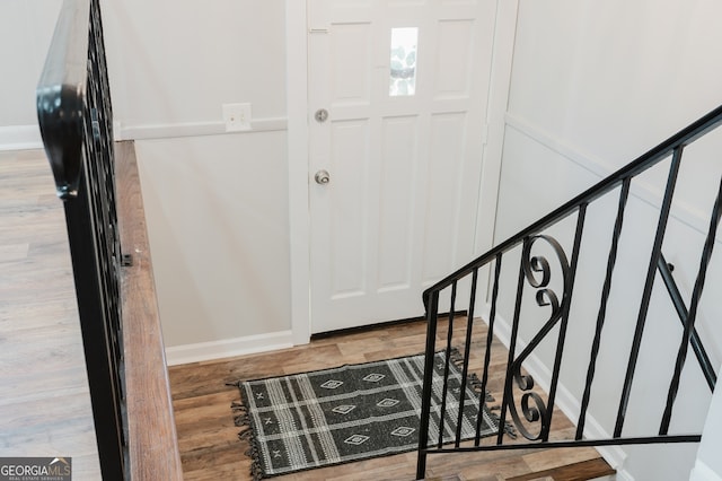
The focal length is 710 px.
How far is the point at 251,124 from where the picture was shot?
135 inches

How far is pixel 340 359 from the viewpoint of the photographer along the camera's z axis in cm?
387

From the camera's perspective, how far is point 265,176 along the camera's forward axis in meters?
3.57

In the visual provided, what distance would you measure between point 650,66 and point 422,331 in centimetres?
199

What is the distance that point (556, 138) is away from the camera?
3340mm

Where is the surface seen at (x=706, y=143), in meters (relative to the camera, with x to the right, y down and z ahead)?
(1.18, -0.33, 2.44)

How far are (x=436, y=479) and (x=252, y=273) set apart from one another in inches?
60.6

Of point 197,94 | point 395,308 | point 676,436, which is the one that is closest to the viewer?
point 676,436

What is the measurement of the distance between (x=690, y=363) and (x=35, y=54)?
9.46ft

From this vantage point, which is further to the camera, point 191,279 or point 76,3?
point 191,279

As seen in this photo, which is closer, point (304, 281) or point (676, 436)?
point (676, 436)

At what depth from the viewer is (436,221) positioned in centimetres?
397

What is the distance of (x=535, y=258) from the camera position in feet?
6.23

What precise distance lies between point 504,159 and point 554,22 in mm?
803

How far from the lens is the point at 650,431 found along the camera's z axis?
9.48 ft

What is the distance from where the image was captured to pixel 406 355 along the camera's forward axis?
3920 mm

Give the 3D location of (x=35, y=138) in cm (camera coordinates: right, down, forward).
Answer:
(-142, -45, 311)

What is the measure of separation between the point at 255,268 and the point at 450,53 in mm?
1498

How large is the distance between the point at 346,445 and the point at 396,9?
2087mm

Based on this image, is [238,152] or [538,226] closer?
[538,226]

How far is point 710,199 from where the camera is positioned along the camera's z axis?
2.46m

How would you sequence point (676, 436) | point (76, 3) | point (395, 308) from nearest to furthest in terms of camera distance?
point (76, 3) → point (676, 436) → point (395, 308)

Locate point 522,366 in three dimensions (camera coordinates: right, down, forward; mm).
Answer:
(867, 673, 3820)
